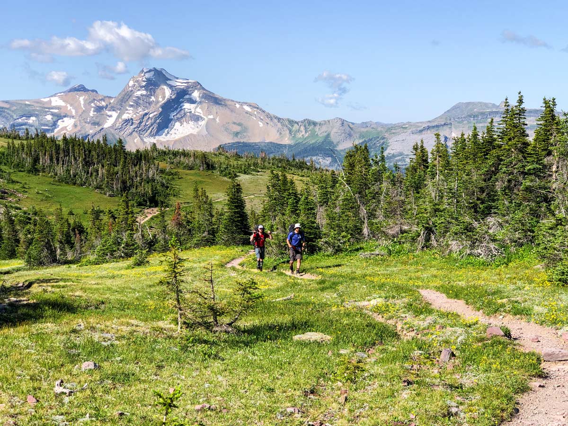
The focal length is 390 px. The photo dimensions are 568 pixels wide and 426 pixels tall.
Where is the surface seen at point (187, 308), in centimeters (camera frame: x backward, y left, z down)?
(-1357, 337, 333)

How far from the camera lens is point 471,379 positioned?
9758 millimetres

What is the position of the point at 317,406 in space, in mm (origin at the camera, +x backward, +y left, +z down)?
(-8820, -765, 4382)

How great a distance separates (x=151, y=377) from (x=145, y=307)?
904cm

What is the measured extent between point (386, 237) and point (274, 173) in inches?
1195

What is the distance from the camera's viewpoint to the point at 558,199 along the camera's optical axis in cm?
3045

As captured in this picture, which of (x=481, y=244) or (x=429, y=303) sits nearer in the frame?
(x=429, y=303)

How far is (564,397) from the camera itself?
8.73 metres

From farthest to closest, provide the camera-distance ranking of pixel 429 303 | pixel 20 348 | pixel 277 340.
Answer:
pixel 429 303 → pixel 277 340 → pixel 20 348

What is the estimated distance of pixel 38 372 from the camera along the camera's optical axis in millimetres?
9445

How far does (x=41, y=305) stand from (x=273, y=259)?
21.3 metres

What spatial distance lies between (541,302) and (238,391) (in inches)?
501

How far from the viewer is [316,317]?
53.2 ft

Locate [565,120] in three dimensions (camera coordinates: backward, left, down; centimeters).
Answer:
(-3553, -2567, -838)

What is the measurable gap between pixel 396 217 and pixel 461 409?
36.8 metres

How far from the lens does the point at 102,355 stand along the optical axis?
36.1ft

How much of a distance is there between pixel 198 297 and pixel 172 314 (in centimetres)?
144

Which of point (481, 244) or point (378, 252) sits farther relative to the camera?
point (378, 252)

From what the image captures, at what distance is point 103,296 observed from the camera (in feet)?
67.8

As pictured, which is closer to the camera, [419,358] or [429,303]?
[419,358]

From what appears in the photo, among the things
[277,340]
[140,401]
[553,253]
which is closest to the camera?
[140,401]

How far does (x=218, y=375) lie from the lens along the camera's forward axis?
1039cm

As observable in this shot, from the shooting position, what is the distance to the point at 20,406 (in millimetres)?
7859
